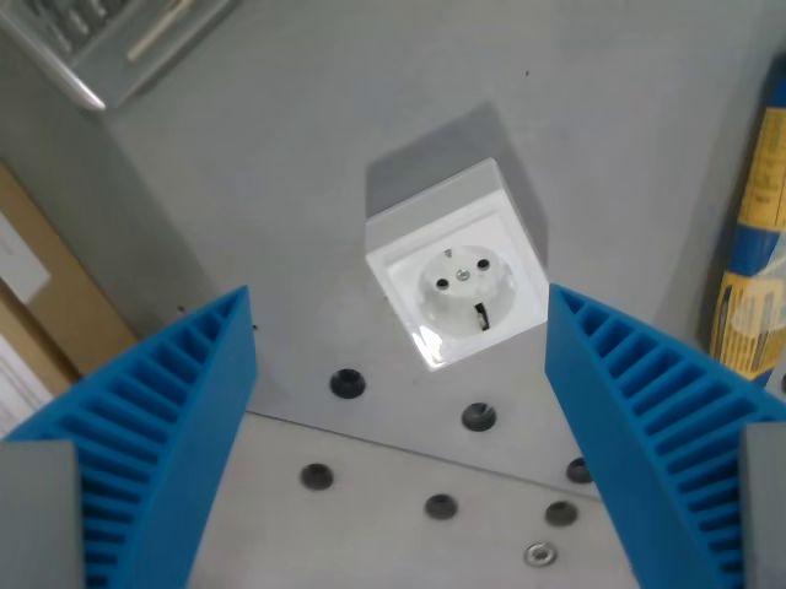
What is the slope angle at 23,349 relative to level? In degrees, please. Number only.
1
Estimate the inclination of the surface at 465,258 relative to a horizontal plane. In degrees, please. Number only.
21
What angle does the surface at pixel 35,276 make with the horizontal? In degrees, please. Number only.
86
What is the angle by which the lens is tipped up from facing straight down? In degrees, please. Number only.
24
